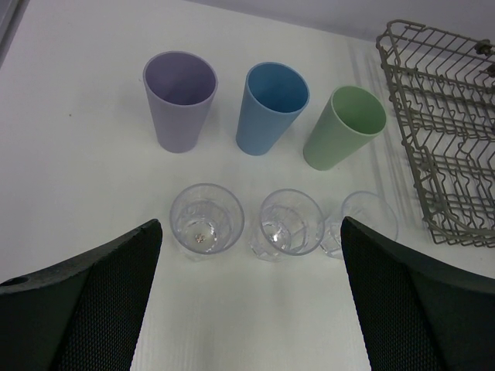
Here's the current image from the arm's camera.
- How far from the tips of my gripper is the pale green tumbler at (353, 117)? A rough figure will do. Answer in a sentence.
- Measured from the fingertips, the pale green tumbler at (353, 117) is 38 cm away.
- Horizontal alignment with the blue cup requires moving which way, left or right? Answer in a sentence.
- Measured against the claw, the blue cup lies right.
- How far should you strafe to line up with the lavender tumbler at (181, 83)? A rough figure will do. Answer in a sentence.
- The left/right displacement of the lavender tumbler at (181, 83) relative to the tool tip is 9 cm to the left.
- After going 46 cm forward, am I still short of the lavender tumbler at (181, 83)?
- nope
